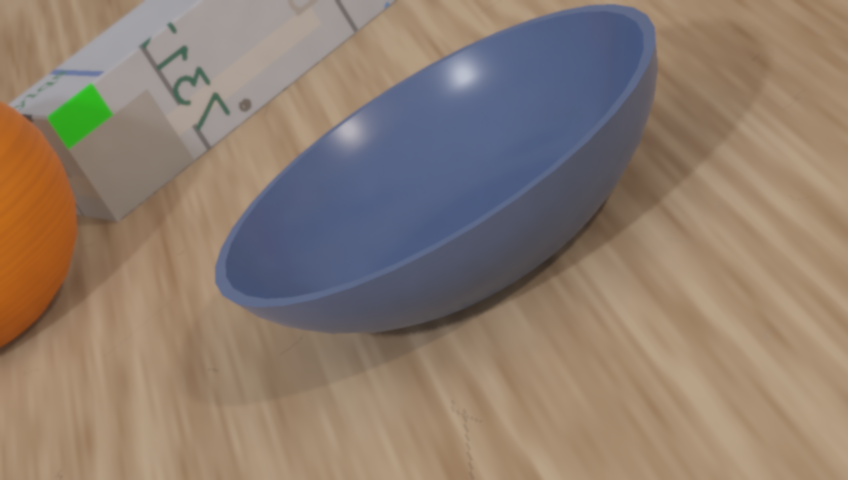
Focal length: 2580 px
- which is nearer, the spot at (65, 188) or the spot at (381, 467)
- the spot at (381, 467)
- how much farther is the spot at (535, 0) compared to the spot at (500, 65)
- 10.6 centimeters
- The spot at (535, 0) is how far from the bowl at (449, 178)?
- 12.4 centimeters
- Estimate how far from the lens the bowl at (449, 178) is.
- 64.6 centimeters
